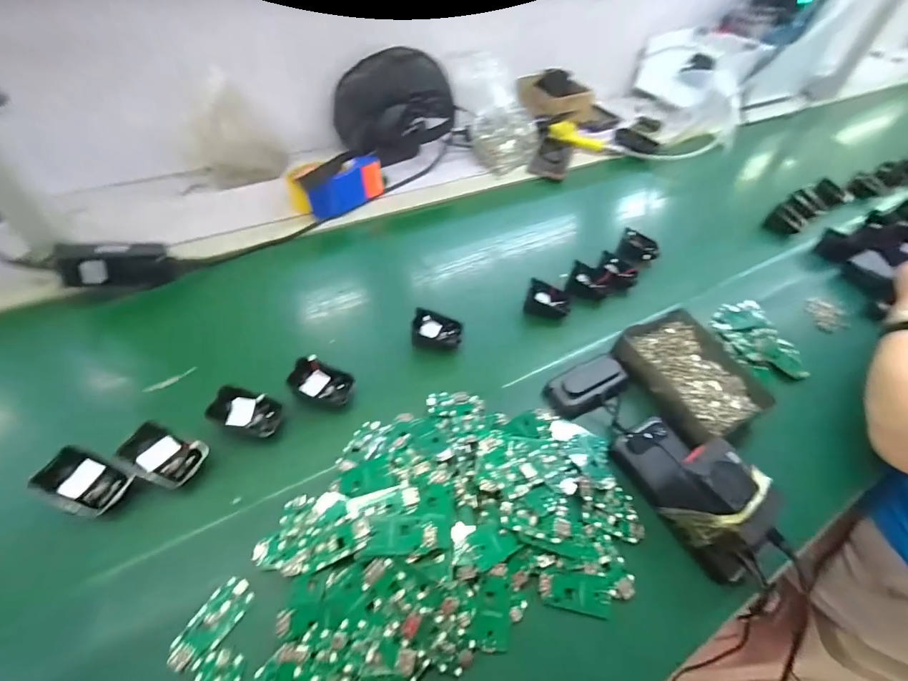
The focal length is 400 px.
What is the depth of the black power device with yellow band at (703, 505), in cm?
38.8
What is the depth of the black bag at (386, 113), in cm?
85.2
